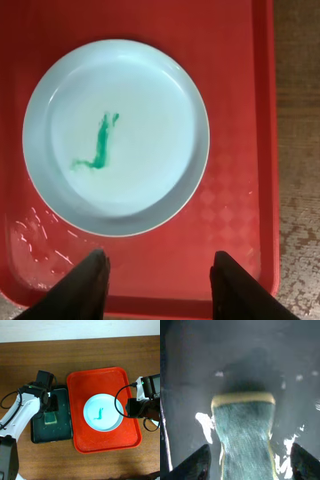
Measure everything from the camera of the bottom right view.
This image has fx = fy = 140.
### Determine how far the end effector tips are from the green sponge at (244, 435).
0.023 m

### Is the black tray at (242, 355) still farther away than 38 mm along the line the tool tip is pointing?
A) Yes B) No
A)

